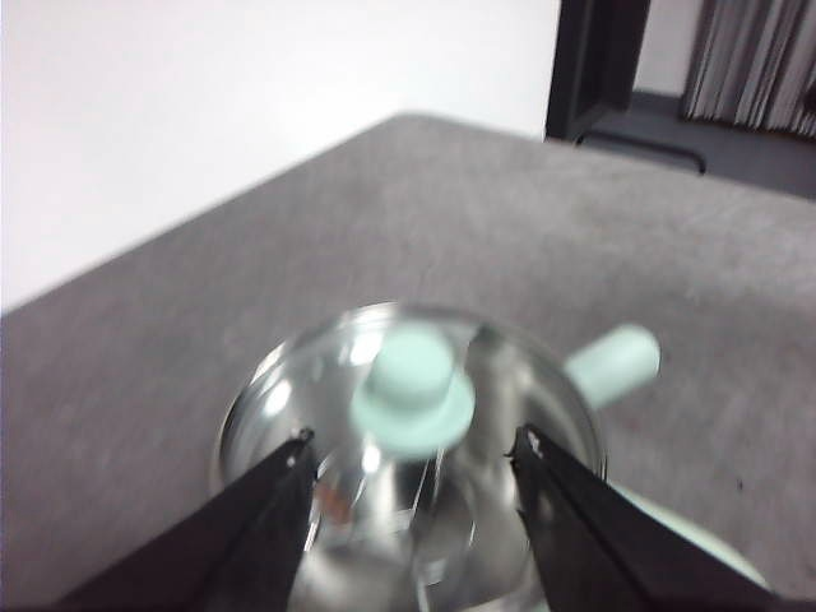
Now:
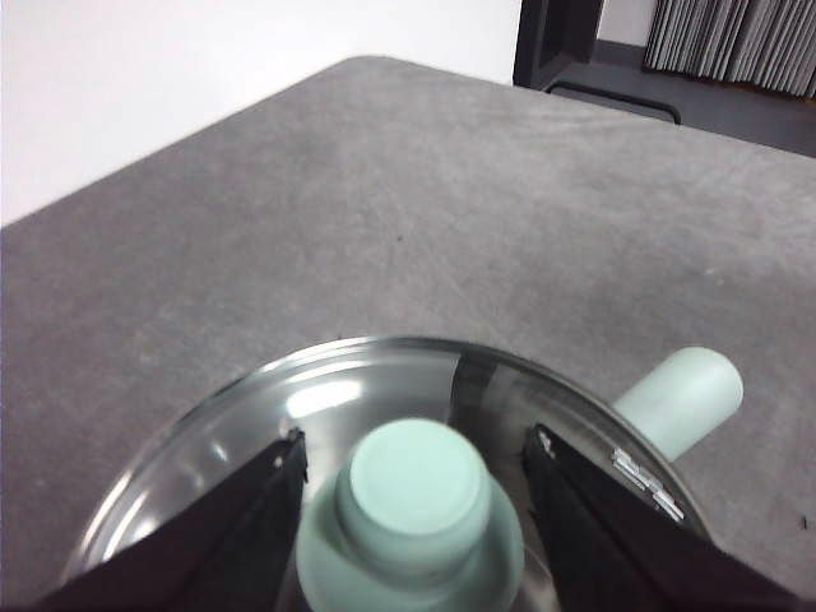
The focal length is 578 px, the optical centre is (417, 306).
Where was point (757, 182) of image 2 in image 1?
[744, 220]
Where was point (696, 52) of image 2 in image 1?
[732, 102]
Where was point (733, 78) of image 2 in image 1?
[770, 126]
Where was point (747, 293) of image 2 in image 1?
[720, 311]
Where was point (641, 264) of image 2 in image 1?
[631, 287]
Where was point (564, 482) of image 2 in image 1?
on the gripper
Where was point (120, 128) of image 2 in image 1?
[210, 176]
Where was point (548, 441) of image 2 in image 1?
on the gripper
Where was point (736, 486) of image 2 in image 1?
[688, 455]
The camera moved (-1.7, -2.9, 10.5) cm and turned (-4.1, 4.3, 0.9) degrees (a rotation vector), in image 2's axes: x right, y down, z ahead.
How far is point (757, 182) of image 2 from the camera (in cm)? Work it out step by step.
In image 1: (744, 220)
Lens distortion: small
With the camera's turn undone = (744, 220) rotated by (4.1, -4.3, -0.9) degrees = (691, 177)
Shift in x = 691 − 757 = -66 px
Pixels from centre = 691 − 417 = 274 px
Depth = (focal length × move right − pixels from centre × move ahead) ÷ shift = (578 × (-1.7) − 274 × 10.5) ÷ (-66) = (-982.6 − 2877) ÷ (-66) = -3859.6 ÷ (-66) = 58.5 cm
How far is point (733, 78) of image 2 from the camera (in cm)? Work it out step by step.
In image 1: (770, 126)
Lens distortion: small
With the camera's turn undone = (770, 126) rotated by (4.1, -4.3, -0.9) degrees = (718, 83)
Shift in x = 718 − 733 = -15 px
Pixels from centre = 718 − 417 = 301 px
Depth = (focal length × move right − pixels from centre × move ahead) ÷ shift = (578 × (-1.7) − 301 × 10.5) ÷ (-15) = (-982.6 − 3160.5) ÷ (-15) = -4143.1 ÷ (-15) = 276.2 cm
